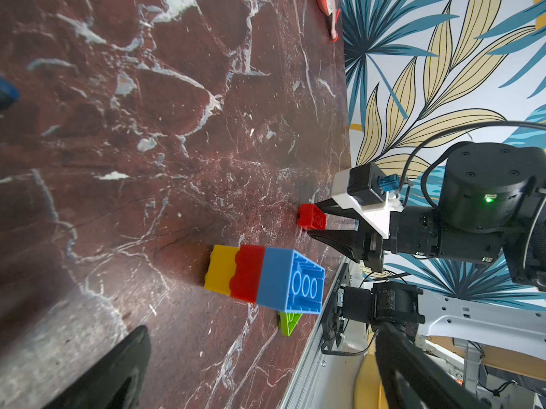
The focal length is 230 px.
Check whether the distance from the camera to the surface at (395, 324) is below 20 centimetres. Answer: No.
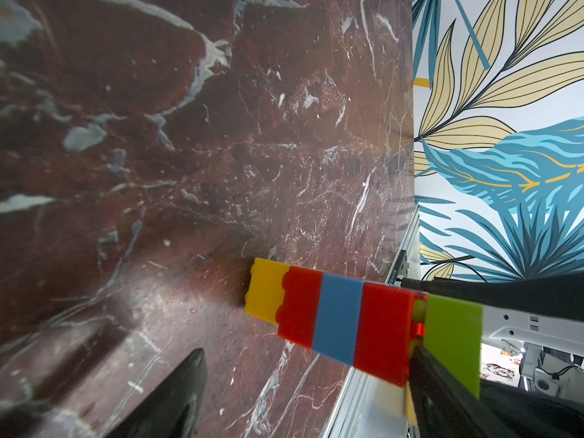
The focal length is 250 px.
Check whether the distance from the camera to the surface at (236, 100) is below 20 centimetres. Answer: Yes.
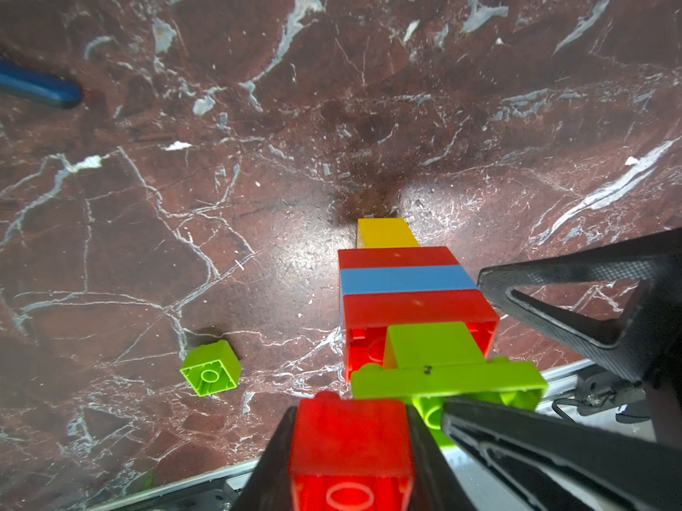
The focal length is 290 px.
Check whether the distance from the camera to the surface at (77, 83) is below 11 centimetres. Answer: No.
